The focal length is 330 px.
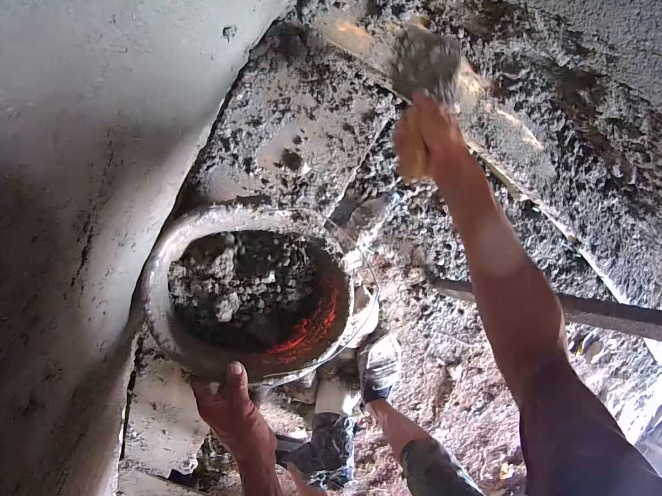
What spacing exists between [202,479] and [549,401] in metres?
1.350

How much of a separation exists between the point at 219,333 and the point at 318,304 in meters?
0.150

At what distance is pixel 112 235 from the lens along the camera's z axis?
0.210m

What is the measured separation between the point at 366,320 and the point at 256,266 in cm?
35.1

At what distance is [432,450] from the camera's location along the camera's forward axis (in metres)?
0.483

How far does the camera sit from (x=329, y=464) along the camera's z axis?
593 mm

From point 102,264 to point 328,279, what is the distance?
313 millimetres

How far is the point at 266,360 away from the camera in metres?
0.429

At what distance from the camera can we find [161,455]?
820mm

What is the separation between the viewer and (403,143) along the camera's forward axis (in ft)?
1.238

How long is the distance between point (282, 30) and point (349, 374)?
82.5 cm

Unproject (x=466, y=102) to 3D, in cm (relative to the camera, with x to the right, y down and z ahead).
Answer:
(22.6, -24.7, 48.7)

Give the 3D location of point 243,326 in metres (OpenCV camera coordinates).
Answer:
(-0.122, 0.108, 0.442)

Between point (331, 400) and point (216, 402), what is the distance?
0.499 metres

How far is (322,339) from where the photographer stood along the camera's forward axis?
451mm

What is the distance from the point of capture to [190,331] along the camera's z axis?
440 mm

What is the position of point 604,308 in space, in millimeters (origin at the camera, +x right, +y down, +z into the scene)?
(384, 73, 341)

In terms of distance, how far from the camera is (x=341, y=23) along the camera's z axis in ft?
1.392
